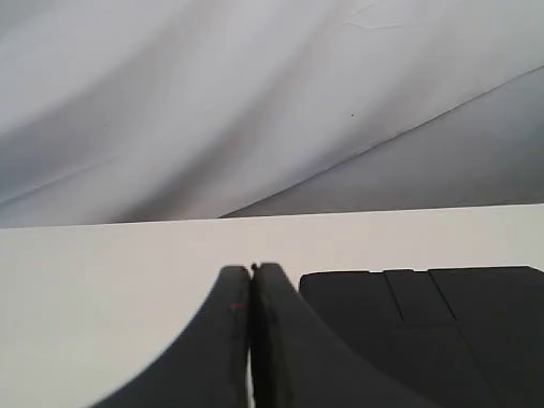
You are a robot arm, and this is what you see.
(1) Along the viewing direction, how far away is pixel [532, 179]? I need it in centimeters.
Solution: 102.6 cm from the camera.
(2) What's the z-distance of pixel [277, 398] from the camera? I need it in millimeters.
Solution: Estimated at 71 mm.
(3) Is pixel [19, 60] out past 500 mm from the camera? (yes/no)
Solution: Yes.
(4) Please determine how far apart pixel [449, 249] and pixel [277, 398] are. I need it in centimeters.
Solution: Best guess: 57.7 cm.
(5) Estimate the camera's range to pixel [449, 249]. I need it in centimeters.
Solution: The camera is 61.2 cm from pixel [449, 249].
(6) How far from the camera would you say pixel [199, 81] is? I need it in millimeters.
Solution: About 873 mm.
